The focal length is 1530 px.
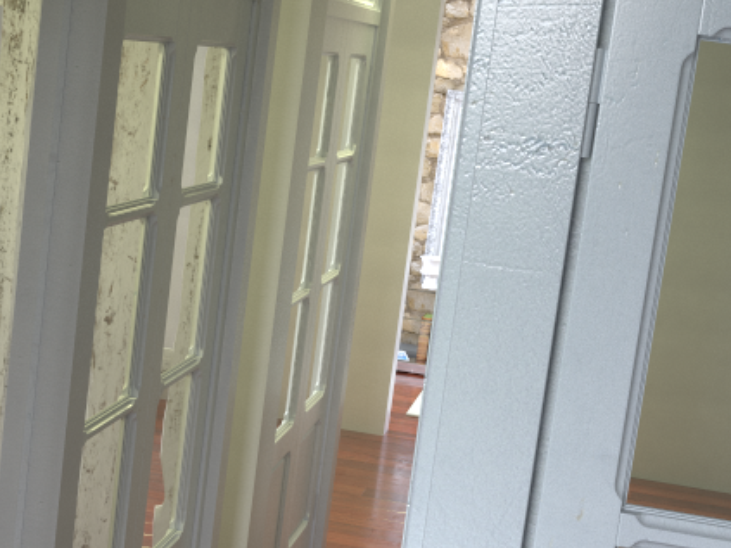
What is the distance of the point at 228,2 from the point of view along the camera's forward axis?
3603 millimetres

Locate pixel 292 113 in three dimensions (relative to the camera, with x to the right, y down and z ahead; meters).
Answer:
(-0.20, -0.45, 4.33)

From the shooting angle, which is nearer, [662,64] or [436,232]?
[662,64]

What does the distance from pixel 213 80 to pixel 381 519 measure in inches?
111

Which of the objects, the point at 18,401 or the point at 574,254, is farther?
the point at 18,401

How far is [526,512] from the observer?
1.44 metres

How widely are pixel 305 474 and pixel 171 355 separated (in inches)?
47.8

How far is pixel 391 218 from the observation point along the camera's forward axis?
7932 millimetres

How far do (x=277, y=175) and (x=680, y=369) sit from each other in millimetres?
3003

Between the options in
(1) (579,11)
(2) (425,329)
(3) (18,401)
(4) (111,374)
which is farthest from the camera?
(2) (425,329)

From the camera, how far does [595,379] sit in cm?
142

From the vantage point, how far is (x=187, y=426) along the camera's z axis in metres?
3.87

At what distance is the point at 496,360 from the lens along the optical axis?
143 centimetres

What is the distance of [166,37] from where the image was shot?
3189mm

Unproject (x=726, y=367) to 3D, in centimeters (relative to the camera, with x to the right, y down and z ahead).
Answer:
(34, 9, 142)

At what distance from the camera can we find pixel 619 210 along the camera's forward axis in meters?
1.40

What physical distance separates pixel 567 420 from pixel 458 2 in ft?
28.0

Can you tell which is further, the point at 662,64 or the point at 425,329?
the point at 425,329

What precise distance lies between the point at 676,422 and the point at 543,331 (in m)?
0.16

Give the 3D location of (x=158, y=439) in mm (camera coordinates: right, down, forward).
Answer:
(-1006, 808, 7463)

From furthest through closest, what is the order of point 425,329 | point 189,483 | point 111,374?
point 425,329, point 111,374, point 189,483

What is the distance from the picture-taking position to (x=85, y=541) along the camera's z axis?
4632mm

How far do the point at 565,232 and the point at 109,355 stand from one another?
3292mm
